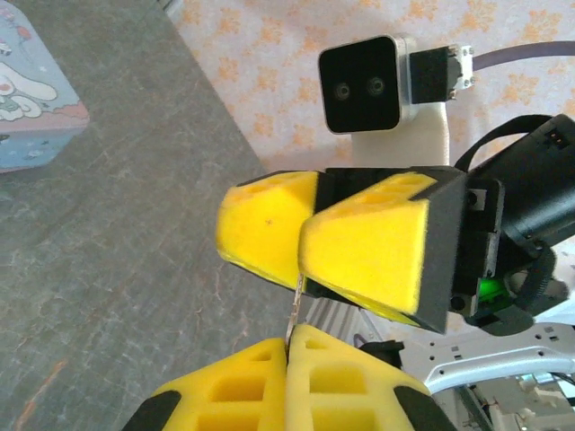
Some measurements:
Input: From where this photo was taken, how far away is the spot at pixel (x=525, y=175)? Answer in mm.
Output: 191 mm
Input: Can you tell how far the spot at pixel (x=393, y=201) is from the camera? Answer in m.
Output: 0.106 m
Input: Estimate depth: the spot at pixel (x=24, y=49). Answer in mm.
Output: 304 mm
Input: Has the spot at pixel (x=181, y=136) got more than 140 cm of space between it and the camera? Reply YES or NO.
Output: NO
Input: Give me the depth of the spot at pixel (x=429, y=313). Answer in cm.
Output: 10.8 cm
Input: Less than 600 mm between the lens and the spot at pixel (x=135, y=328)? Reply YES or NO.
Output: YES
